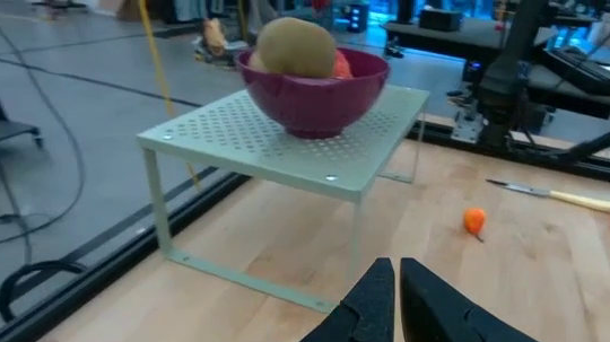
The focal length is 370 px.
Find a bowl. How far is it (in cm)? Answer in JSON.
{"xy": [315, 106], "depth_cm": 31.6}
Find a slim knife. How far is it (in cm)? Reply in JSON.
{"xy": [599, 204], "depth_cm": 59.4}
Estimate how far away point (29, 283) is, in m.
1.363
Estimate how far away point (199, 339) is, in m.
0.343
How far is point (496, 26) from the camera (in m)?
1.306
